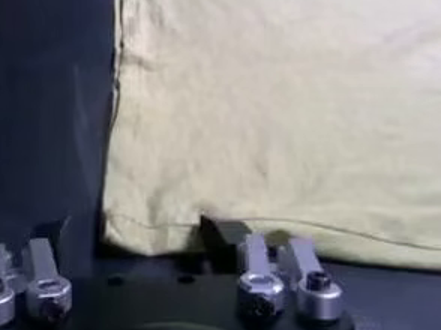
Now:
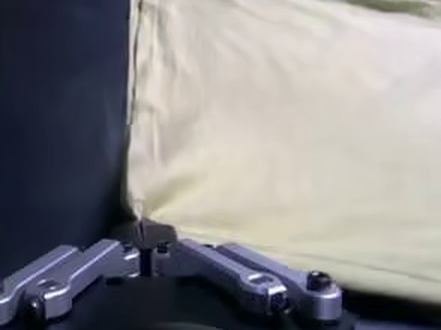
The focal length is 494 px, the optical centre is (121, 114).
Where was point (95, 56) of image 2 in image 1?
[69, 28]
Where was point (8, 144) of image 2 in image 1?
out of view
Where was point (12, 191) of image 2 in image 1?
out of view
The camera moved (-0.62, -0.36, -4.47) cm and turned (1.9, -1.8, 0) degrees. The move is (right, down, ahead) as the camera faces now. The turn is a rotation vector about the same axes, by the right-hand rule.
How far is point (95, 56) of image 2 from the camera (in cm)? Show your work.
In image 1: (69, 28)
Lens distortion: small
Without the rotation = (69, 28) rotated by (-1.9, 1.8, 0) degrees = (85, 45)
Disparity in y = 45 - 56 = -11 px
Pixels from centre = 45 - 114 = -69 px
Depth = (focal length · move down - pixels from centre · move ahead) / disparity = (494 · (-0.36) - (-69) · (-4.47)) / (-11) = (-177.84 - 308.43) / (-11) = -486.27 / (-11) = 44.2 cm
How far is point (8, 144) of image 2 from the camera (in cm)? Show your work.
In image 1: out of view, so can't triangulate
Depth by eye ≈ 33.4 cm
